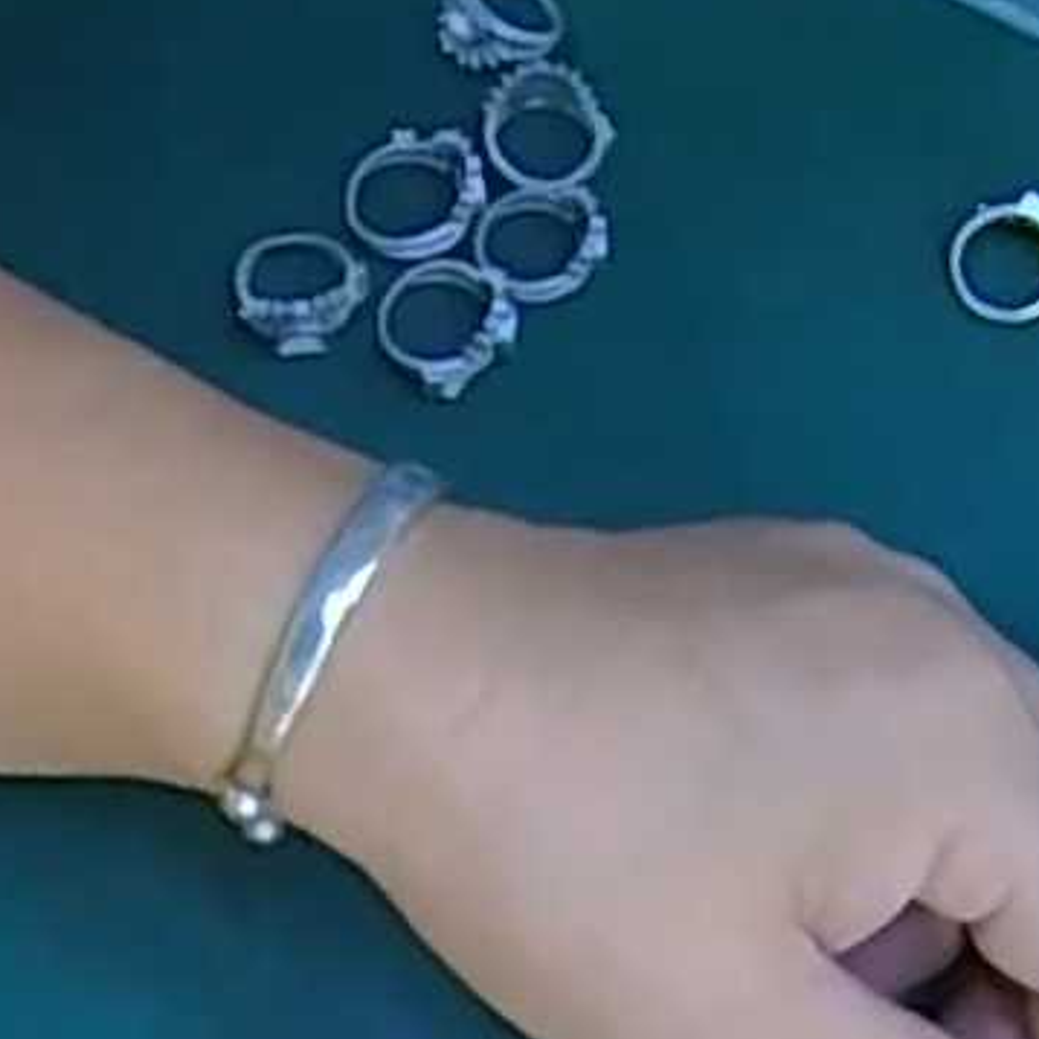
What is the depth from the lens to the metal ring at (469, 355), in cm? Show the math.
Edges: (401, 371), (497, 276)
Actual size parallel to the image plane ≈ 2.2 cm
Size in the image = √((497 − 401)² + (371 − 276)²) = 135 px
Focal length ≈ 1950 px
Distance from the camera = focal length × actual size ÷ size in the image = 1950 × 2.2 ÷ 135 = 31.8 cm
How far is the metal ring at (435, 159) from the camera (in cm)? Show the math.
Edges: (343, 195), (486, 195)
Actual size parallel to the image plane ≈ 2.4 cm
Size in the image = 486 − 343 = 143 px
Distance from the camera = focal length × actual size ÷ size in the image = 1950 × 2.4 ÷ 143 = 32.7 cm
